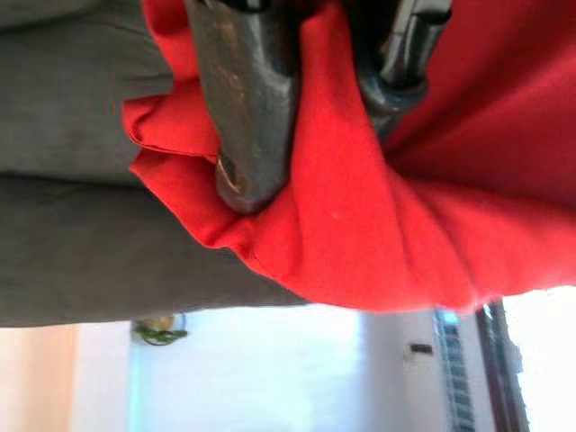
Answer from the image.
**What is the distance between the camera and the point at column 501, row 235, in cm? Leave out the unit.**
8.6

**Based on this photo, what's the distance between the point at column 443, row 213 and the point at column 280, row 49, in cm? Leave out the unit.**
5.0

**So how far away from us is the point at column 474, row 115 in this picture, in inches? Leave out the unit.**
3.6

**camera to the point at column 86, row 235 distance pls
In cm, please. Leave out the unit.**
50.1

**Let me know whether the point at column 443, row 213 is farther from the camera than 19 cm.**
nope

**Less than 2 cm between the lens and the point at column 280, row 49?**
nope

